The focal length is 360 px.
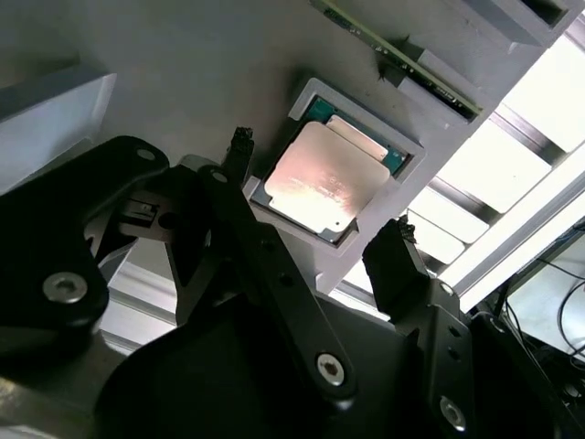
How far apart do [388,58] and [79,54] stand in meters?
0.121

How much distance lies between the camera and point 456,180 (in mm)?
178

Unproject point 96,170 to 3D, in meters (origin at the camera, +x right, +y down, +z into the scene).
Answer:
(-0.047, -0.011, 0.087)

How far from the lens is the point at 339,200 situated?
6.26 inches

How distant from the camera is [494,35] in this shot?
136 mm

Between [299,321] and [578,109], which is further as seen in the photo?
[578,109]

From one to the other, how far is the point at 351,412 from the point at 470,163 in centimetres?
14.6

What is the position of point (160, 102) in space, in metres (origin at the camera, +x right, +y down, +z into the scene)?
(-0.055, -0.048, 0.152)

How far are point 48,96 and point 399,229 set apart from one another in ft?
0.423

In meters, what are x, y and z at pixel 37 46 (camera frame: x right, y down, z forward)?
(-0.100, -0.068, 0.141)

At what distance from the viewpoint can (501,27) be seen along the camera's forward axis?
129mm

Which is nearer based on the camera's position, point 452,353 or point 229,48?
point 452,353

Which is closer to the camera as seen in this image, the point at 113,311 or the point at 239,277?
the point at 239,277

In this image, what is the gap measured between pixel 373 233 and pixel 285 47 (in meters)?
0.098

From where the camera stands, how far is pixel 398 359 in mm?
81

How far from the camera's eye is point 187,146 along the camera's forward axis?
16.3 centimetres

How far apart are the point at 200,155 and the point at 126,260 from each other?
0.080 meters

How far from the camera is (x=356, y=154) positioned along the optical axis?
0.486 ft

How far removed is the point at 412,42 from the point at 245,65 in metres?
0.066

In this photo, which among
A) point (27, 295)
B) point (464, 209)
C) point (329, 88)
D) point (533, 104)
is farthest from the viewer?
point (464, 209)

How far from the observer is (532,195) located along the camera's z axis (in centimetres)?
18.2

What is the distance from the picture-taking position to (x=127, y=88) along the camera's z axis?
149 millimetres

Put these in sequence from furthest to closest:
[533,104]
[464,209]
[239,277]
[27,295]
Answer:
[464,209]
[533,104]
[239,277]
[27,295]
